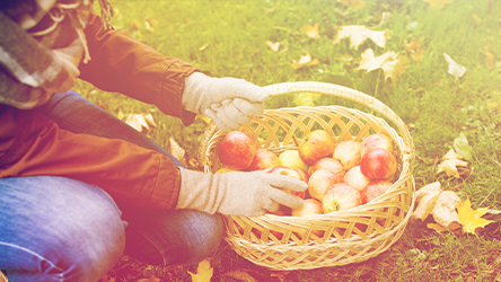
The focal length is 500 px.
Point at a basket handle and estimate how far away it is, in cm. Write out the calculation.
Position in the image: (350, 97)
Opposite edges: (265, 86), (409, 131)
Size in the image = √((409 - 265)² + (131 - 86)²) = 151 px
Real size ≈ 30.6 cm
Depth = focal length × real size / size in the image = 500 × 30.6 / 151 = 101.3 cm
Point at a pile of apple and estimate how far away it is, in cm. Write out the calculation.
Position in the image: (319, 168)
Opposite edges: (218, 157), (394, 175)
Size in the image = √((394 - 218)² + (175 - 157)²) = 177 px
Real size ≈ 37.8 cm
Depth = focal length × real size / size in the image = 500 × 37.8 / 177 = 106.8 cm
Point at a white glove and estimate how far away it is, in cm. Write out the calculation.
Position in the image: (237, 192)
Opposite edges: (179, 191), (304, 190)
Size in the image = √((304 - 179)² + (191 - 190)²) = 125 px
Real size ≈ 21.6 cm
Depth = focal length × real size / size in the image = 500 × 21.6 / 125 = 86.4 cm
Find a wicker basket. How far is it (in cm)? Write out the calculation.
Position in the image: (330, 227)
Opposite edges: (293, 267), (350, 89)
Size in the image = √((350 - 293)² + (267 - 89)²) = 187 px
Real size ≈ 35.0 cm
Depth = focal length × real size / size in the image = 500 × 35.0 / 187 = 93.6 cm
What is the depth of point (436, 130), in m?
1.30
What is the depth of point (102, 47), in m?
0.95
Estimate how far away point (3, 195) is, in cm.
71.3
